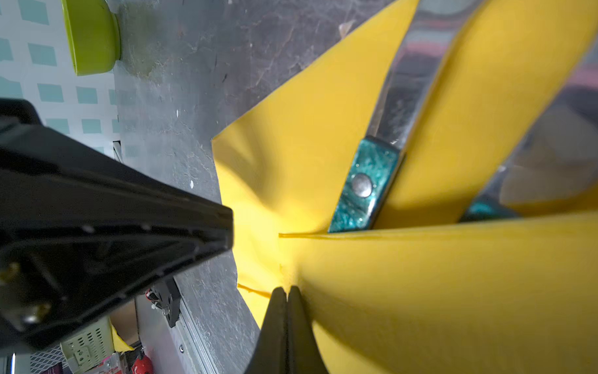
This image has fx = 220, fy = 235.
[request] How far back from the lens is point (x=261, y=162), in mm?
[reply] Point (x=261, y=162) sits about 110 mm away.
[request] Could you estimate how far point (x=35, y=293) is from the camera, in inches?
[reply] Depth: 2.8 in.
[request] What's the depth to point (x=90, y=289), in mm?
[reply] That's 85 mm.
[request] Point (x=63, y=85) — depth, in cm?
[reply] 38.0 cm or so.
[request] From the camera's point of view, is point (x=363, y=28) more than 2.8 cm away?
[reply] yep
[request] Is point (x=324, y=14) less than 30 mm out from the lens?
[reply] nope
